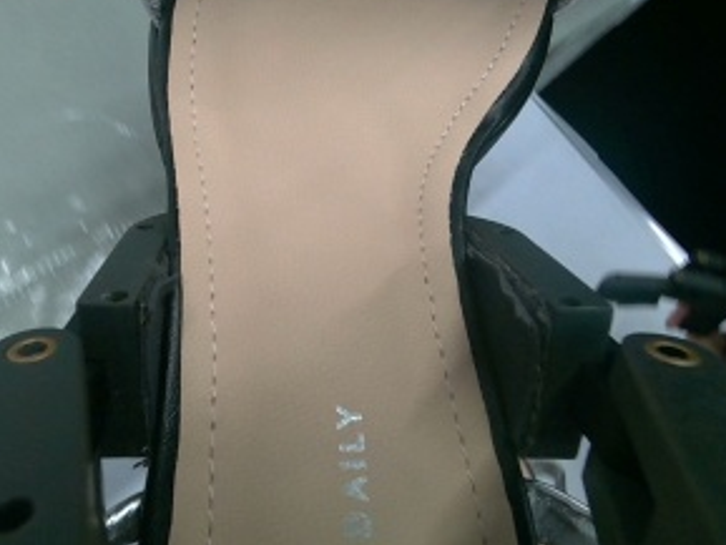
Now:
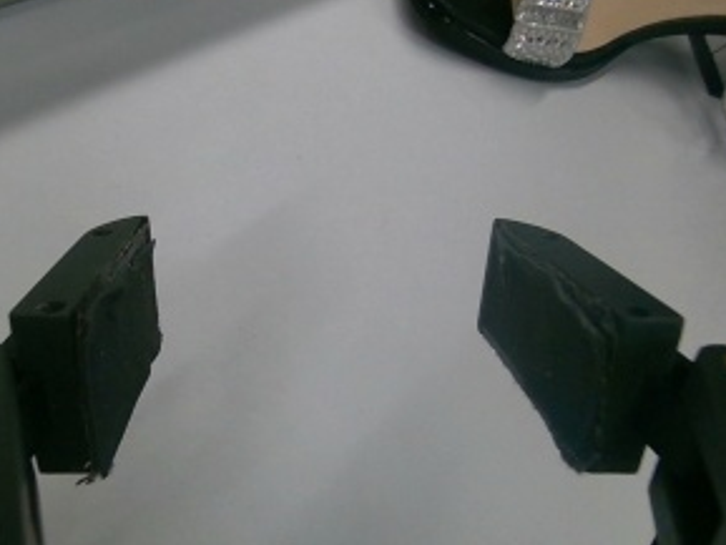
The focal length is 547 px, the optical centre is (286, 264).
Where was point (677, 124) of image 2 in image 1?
hidden
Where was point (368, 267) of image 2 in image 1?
out of view
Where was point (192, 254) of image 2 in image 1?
out of view
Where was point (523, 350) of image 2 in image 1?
on the gripper
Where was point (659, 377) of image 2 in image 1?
on the gripper
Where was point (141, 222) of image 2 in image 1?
on the gripper
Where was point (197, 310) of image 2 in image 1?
out of view
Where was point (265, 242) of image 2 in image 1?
out of view
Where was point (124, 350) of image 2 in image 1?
on the gripper
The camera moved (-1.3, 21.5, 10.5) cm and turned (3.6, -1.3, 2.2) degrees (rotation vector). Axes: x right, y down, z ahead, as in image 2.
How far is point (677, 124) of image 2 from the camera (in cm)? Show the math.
Match in image 1: hidden, so can't triangulate
Depth ≈ 27.7 cm
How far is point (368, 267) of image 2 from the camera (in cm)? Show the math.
Match in image 1: out of view, so can't triangulate
Depth ≈ 18.6 cm
